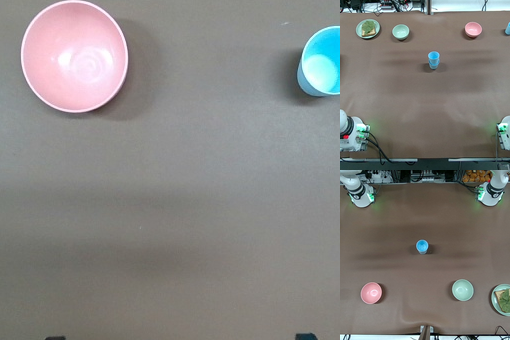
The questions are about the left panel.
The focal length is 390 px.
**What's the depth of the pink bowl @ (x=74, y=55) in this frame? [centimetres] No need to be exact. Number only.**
51

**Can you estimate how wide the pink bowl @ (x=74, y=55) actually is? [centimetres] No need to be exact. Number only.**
13

